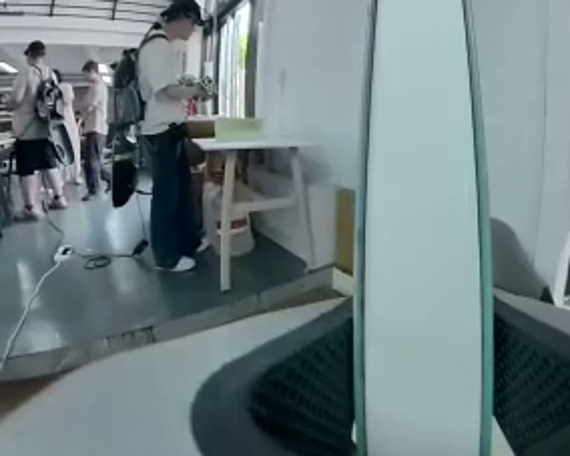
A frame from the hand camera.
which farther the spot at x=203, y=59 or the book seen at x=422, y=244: The spot at x=203, y=59.
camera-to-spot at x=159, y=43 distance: 1.4 m.
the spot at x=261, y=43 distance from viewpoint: 2.5 m.
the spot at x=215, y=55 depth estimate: 4.5 m.
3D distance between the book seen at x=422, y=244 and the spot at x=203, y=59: 6.0 m.
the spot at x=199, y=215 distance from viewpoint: 2.3 m.
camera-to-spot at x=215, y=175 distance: 2.4 m.
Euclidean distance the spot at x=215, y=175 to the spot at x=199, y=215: 0.3 m.
